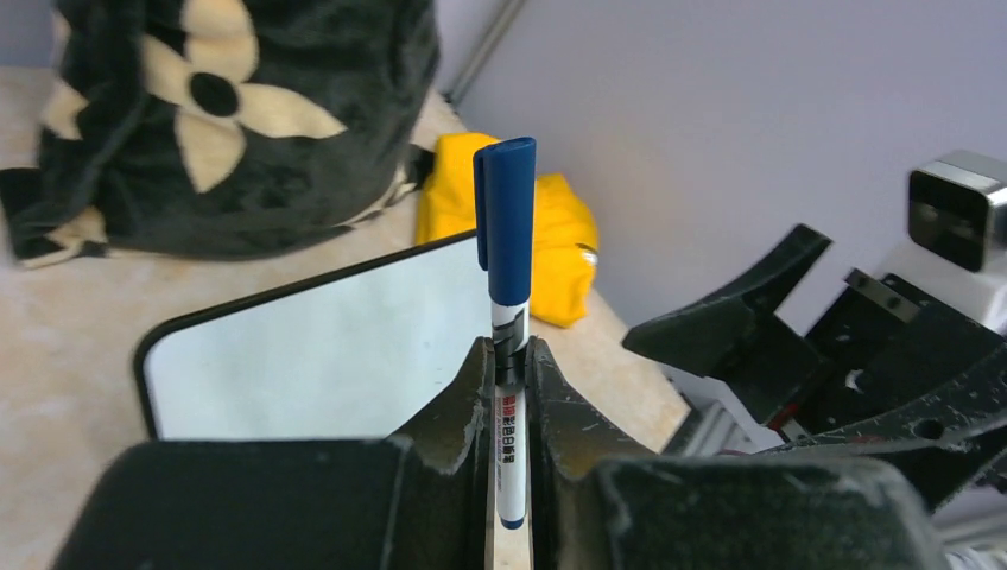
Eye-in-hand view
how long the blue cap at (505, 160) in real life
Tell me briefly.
The span of the blue cap at (505, 160) along its longest direction is 4.0 cm.
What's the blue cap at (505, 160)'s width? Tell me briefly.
The span of the blue cap at (505, 160) from edge to edge is 1.3 cm.
